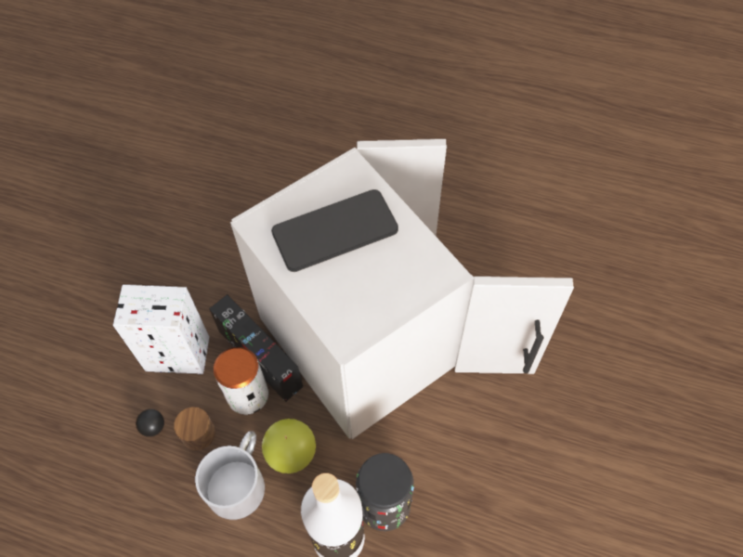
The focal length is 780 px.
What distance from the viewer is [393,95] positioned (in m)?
1.55

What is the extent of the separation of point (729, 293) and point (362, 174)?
0.69 m

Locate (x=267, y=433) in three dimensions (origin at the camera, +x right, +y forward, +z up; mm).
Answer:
(-154, 1155, -229)

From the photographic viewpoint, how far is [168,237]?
139.4 cm

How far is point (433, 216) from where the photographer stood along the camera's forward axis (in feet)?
4.17

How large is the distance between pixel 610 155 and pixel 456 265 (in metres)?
0.61

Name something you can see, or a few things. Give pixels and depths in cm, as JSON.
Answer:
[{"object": "can", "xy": [241, 380], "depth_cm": 113.1}, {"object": "bottle", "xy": [333, 517], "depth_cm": 93.2}]

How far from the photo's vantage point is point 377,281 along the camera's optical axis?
3.300ft

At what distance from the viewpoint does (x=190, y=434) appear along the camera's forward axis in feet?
3.83

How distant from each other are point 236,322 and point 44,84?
0.74 meters

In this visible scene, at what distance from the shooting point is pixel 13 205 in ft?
4.69

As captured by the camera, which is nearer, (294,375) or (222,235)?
(294,375)

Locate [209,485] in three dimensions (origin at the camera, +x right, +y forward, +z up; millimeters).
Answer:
(-244, 1175, -313)

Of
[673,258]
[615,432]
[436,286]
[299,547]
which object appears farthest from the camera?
[673,258]

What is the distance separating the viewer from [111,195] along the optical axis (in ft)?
4.72

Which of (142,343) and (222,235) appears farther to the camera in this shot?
(222,235)

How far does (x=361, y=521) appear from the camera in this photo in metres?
1.01

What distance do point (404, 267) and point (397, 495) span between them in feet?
0.98
